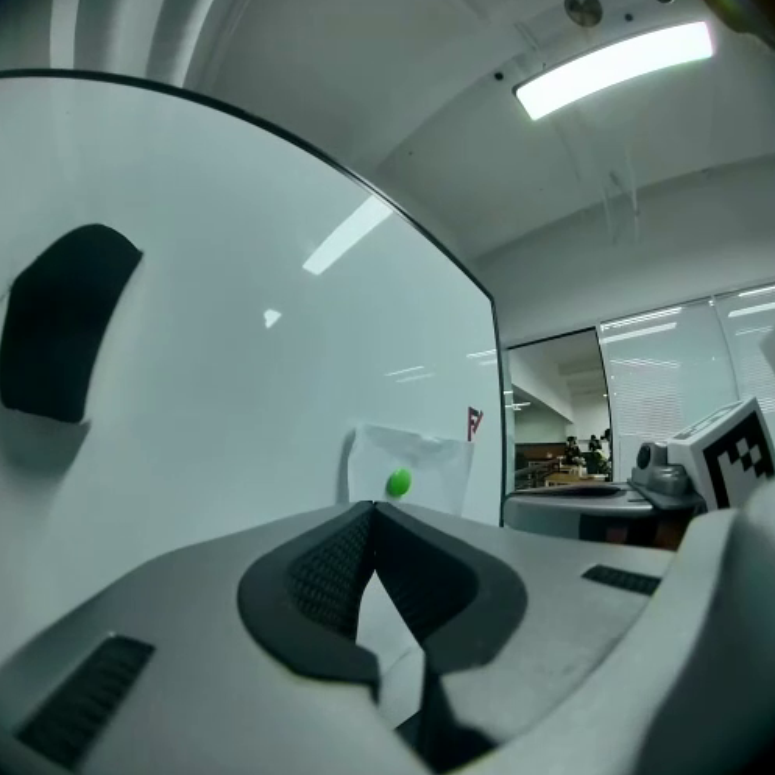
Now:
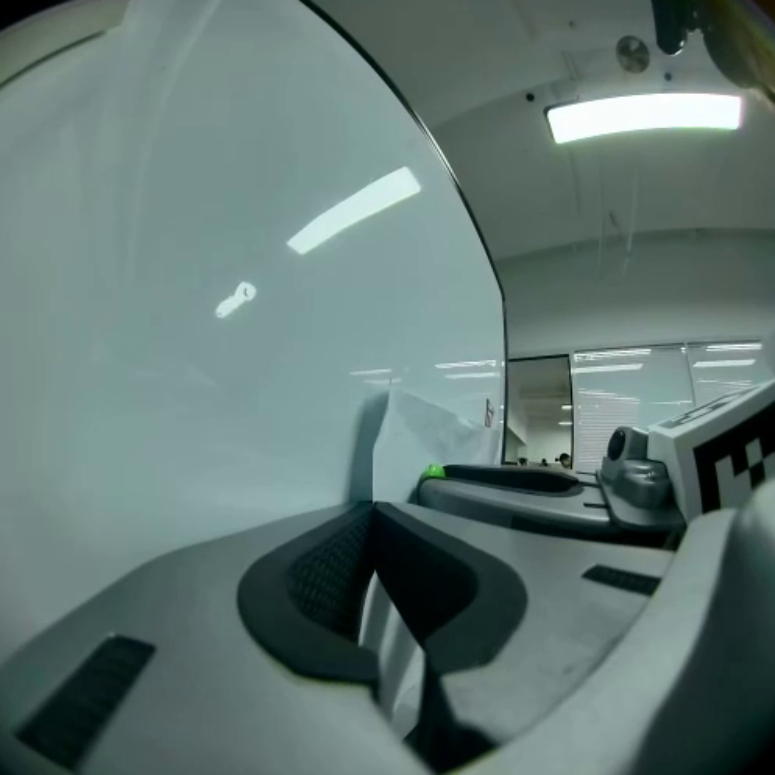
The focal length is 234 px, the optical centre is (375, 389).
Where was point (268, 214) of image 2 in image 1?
[274, 370]
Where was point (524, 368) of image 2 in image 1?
[553, 347]
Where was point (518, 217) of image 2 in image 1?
[517, 196]
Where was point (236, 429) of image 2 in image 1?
[282, 467]
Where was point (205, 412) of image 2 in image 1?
[269, 462]
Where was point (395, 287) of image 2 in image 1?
[354, 369]
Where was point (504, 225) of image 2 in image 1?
[505, 207]
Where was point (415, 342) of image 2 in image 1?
[375, 396]
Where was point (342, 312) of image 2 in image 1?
[321, 402]
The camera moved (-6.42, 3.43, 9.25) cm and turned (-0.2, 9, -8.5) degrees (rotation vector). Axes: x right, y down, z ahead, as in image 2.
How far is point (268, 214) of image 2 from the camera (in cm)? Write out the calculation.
Same point in image 1: (274, 370)
Lens distortion: too large to triangulate
Depth ~ 6.9 cm
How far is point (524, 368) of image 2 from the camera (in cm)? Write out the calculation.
Same point in image 1: (553, 347)
Lens distortion: too large to triangulate
Depth ~ 236.5 cm
